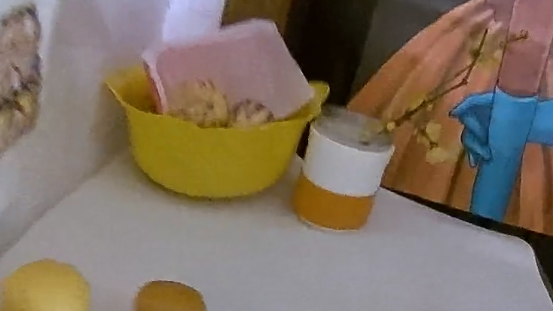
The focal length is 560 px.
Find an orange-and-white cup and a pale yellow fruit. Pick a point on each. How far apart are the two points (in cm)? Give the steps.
Orange-and-white cup: at (340, 175), depth ~ 52.1 cm
Pale yellow fruit: at (45, 299), depth ~ 28.0 cm
Difference in the image plane ~ 18.1 cm
Depth difference = 52.1 - 28.0 = 24.1 cm
Distance = sqrt(difference in the image plane**2 + depth difference**2) = sqrt(18.1**2 + 24.1**2) = 30.1 cm
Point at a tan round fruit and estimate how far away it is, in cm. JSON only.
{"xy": [171, 308], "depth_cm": 33.0}
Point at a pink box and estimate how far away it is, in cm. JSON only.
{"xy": [230, 69], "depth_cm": 50.7}
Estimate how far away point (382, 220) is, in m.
0.61
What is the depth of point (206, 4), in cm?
60.5
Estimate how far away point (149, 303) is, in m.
0.33
